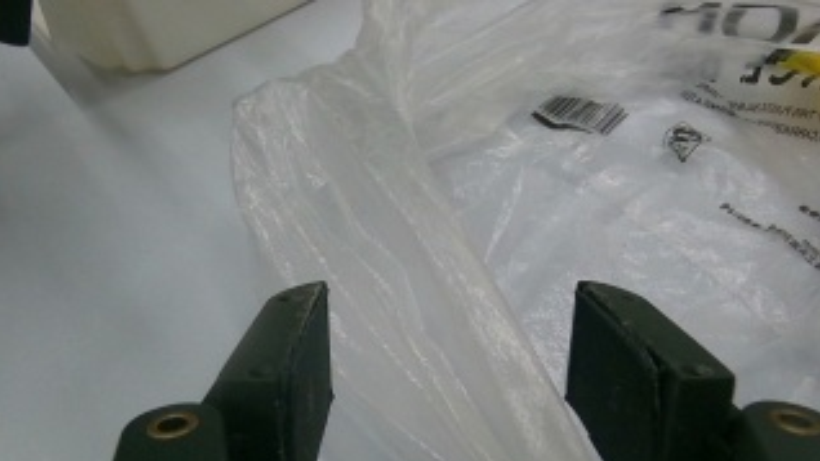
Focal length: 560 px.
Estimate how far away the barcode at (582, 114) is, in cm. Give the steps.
True size ≈ 3.7 cm
Edge pixels: (538, 108), (622, 120)
Size in pixels = √((622 − 538)² + (120 − 108)²) = 85 px
Distance = focal length × true size / size in pixels = 560 × 3.7 / 85 = 24.4 cm
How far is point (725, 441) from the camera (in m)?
0.07
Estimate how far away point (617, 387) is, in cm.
8.6
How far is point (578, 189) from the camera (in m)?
0.22
